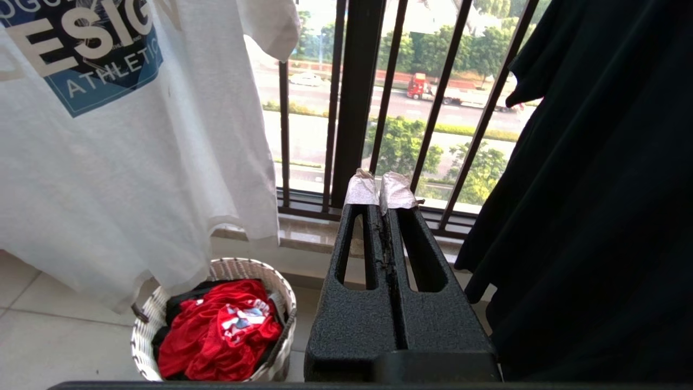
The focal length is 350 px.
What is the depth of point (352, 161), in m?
1.049
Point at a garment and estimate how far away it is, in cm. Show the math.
Location: (222, 335)
Edges: (170, 330), (281, 330)
Apparent span = 281 - 170 = 111 px
Physical span ≈ 25.7 cm
Distance = focal length * physical span / apparent span = 350 * 25.7 / 111 = 81.0 cm
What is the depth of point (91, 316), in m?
1.211
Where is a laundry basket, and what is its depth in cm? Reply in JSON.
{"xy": [229, 268], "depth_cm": 93.5}
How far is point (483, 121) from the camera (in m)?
0.851
